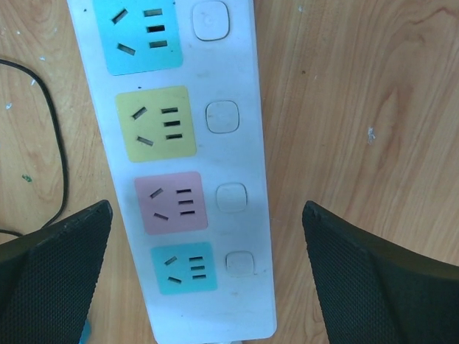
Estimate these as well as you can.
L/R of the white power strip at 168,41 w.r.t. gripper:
Left.
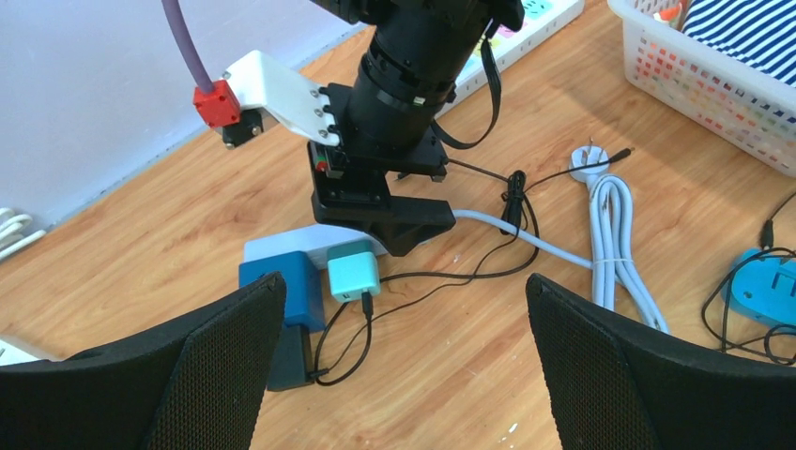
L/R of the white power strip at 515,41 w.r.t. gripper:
Right.
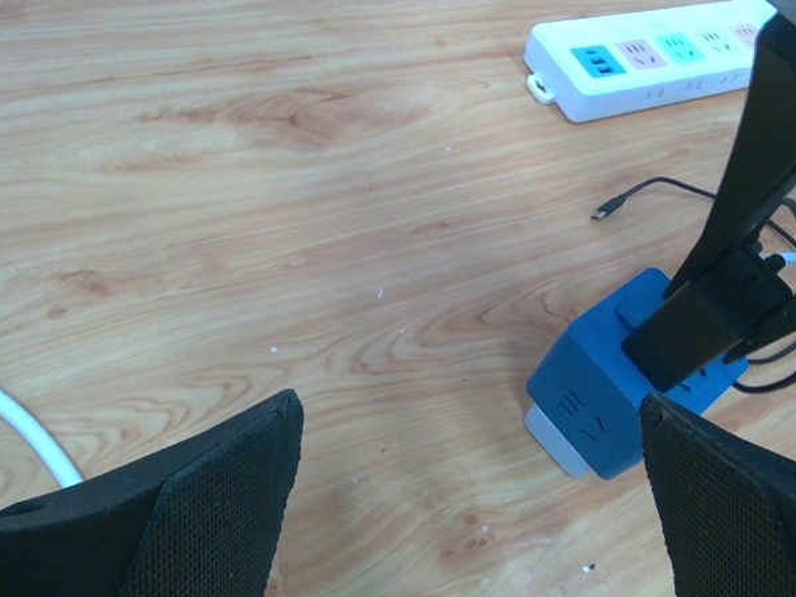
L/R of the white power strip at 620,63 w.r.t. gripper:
Right.
